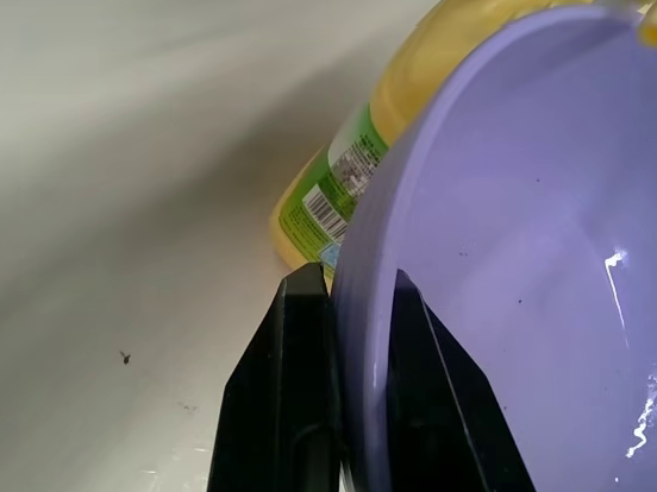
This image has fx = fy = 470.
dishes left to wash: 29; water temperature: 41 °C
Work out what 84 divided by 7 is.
It's 12.

How far off is the small glistening trace at <640, 420> from whoever took this picture? Answer in centimetres. Reply in plain English.
Looks like 15.6 cm.

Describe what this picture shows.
A black gripper holds the edge of a shiny purple container, with a yellow bottle bearing a green label behind it on a pale surface.

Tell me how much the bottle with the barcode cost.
The photo doesn't show what the bottle cost, so I can't tell.

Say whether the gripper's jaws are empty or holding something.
The jaws are closed around the rim of a purple container.

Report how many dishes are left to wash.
29 dishes

Depth to the surface at <488, 287>, please. Answer in centimetres. Reply in plain English.
I'd say 13.4 cm.

Can you tell how far the surface at <626, 163> is from the camera? Answer in centimetres. Reply in plain English.
Close to 14.2 cm.

So how far away from us is the surface at <606, 55> in this picture? Answer in centimetres. Reply in plain English.
Roughly 10.9 cm from the viewpoint.

